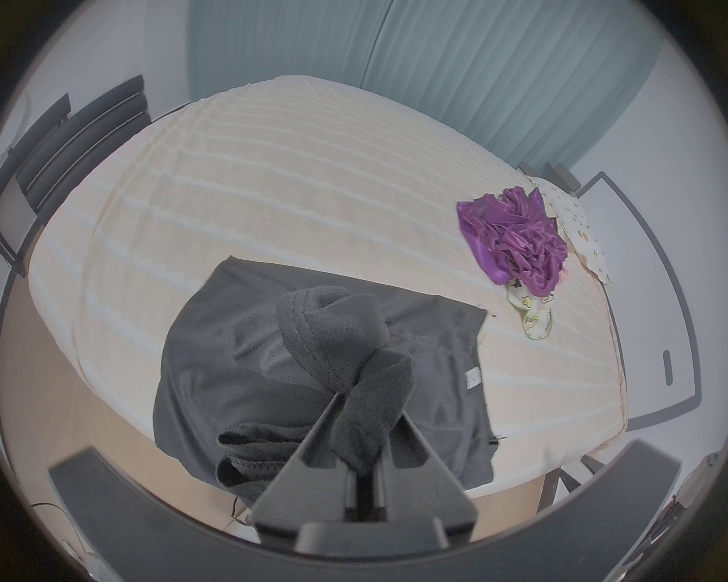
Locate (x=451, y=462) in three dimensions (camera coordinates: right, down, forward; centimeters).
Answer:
(9.6, 18.5, 15.8)

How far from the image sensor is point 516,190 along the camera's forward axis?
14.70 inches

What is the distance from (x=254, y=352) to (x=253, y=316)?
0.101 feet

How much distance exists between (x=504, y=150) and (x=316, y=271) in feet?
5.777

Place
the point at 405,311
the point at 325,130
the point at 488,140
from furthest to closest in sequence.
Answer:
the point at 488,140 → the point at 325,130 → the point at 405,311

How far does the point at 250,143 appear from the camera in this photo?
30.0 centimetres

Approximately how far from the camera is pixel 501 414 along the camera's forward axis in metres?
0.210

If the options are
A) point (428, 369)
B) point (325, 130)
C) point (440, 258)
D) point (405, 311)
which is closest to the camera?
point (428, 369)

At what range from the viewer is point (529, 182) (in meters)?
0.917

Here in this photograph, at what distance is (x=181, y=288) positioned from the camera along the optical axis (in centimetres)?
16.7

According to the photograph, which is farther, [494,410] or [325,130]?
[325,130]

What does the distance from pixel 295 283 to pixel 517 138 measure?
5.929 feet

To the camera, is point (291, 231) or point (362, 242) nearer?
point (291, 231)

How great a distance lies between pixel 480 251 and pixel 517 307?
0.405ft

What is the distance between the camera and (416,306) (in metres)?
0.228

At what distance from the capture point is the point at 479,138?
1059 millimetres

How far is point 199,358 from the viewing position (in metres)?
0.138

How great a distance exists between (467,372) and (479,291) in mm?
140

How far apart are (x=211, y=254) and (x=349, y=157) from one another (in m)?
0.320

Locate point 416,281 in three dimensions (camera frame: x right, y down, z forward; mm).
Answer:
(73, -13, 262)

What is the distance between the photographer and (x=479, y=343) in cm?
24.9

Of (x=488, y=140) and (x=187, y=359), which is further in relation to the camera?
(x=488, y=140)

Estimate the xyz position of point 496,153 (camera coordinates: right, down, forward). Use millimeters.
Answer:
(1021, -1049, 1122)
